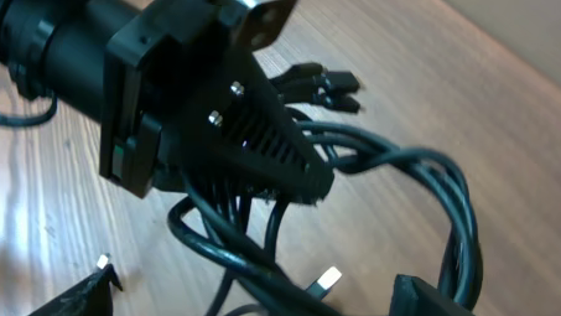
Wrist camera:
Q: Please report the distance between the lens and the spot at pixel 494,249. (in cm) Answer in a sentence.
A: From where the picture was taken, the spot at pixel 494,249 is about 39.1 cm away.
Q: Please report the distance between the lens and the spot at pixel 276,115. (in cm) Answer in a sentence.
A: From where the picture was taken, the spot at pixel 276,115 is about 18.8 cm away.
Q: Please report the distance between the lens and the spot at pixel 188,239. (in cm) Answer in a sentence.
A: From where the picture was taken, the spot at pixel 188,239 is about 15.9 cm away.
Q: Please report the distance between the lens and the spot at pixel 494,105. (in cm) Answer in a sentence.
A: From where the picture was taken, the spot at pixel 494,105 is about 47.6 cm away.
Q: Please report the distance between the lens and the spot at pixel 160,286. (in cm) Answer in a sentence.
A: From where the picture was taken, the spot at pixel 160,286 is about 39.6 cm away.
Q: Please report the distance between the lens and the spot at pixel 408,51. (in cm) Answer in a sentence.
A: From where the picture was taken, the spot at pixel 408,51 is about 53.2 cm away.
